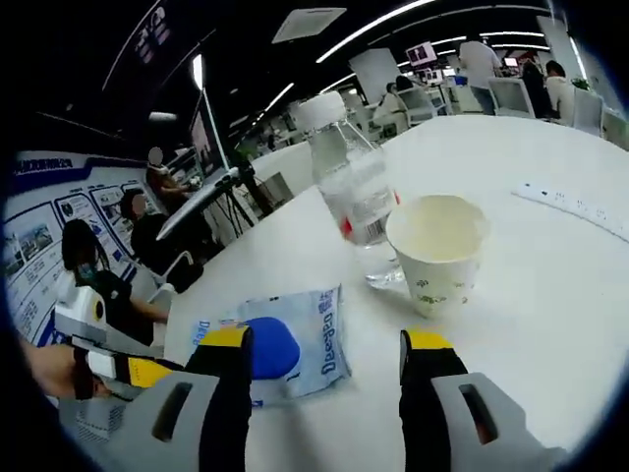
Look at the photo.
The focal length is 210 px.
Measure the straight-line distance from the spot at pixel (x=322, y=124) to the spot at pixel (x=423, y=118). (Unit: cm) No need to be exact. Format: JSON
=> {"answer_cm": 284}
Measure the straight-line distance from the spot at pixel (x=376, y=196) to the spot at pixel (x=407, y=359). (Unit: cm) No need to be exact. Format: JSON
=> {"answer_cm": 10}
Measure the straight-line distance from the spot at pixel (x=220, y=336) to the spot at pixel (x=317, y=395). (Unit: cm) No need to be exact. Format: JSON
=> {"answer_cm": 10}
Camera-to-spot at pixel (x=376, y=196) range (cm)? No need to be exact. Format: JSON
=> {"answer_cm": 14}
